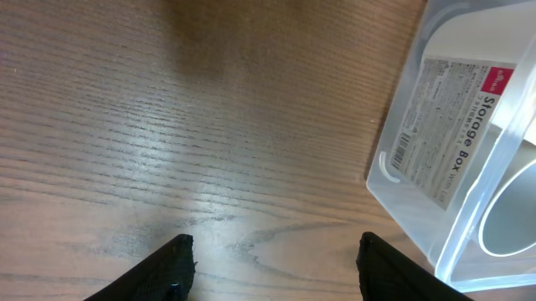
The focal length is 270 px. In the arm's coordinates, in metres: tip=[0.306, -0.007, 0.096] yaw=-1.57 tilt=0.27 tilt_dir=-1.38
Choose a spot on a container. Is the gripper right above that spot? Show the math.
Container: pixel (453, 168)
Going straight down, the gripper lands at: (231, 140)
Gap right in the picture ≈ 0.110 m
Gap up in the picture ≈ 0.004 m
Picture right, in the arm's axes = (cos(yaw), sin(yaw)) = (cos(-1.57), sin(-1.57)) = (0.001, -1.000)
Picture up, in the arm's axes = (-sin(yaw), cos(yaw)) = (1.000, 0.001)
Move = gap right * picture right + gap up * picture up = 0.110 * (0.001, -1.000) + 0.004 * (1.000, 0.001) = (0.004, -0.110) m
Target = tip + move = (0.306, -0.007) + (0.004, -0.110) = (0.310, -0.117) m
Length of the move = sqrt(0.004^2 + (-0.110)^2) = 0.110 m
Lined up (within 0.02 m)? 0.110 >= 0.02, so no
